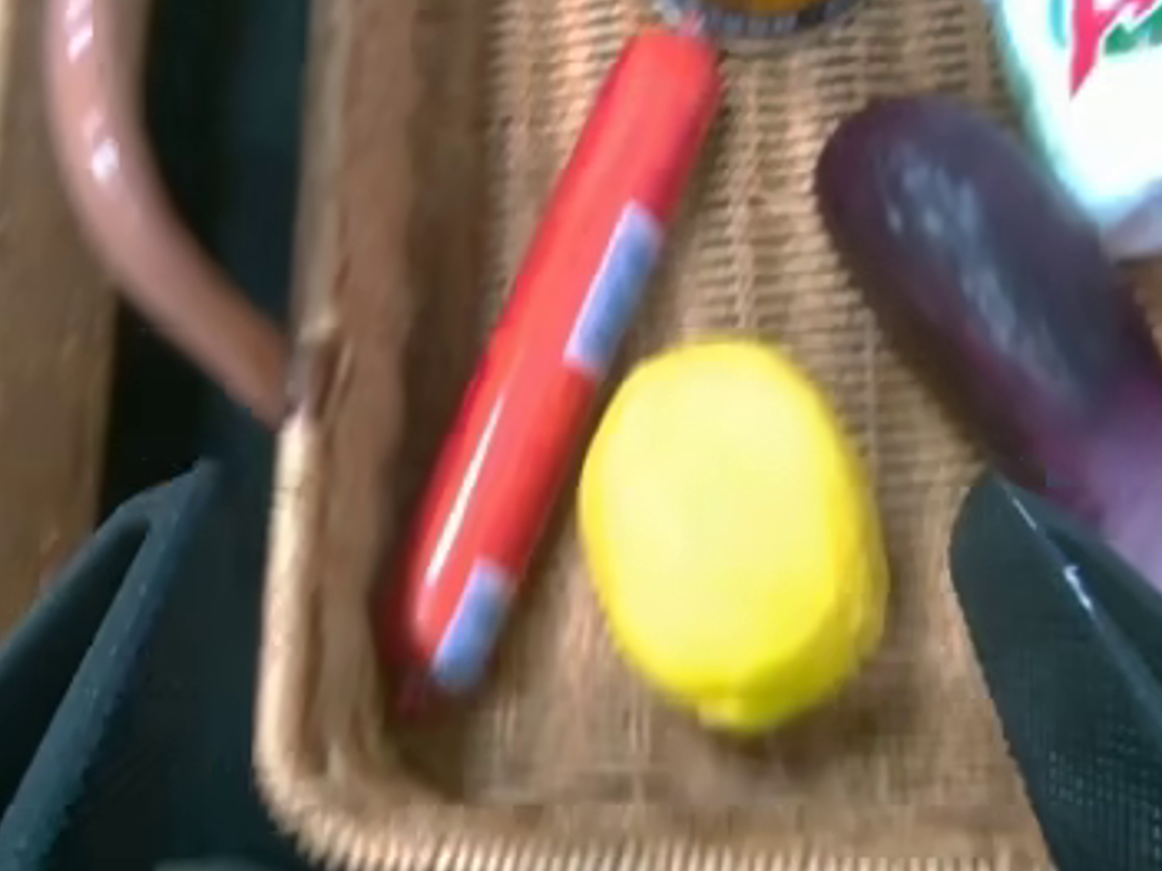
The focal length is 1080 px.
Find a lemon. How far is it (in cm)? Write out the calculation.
Pixel: (733, 538)
Edges: (646, 366), (815, 704)
Size in the image = √((815 − 646)² + (704 − 366)²) = 378 px
True size ≈ 7.5 cm
Distance = focal length × true size ÷ size in the image = 1080 × 7.5 ÷ 378 = 21.4 cm
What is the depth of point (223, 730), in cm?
26.9
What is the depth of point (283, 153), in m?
0.299
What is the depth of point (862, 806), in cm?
24.8
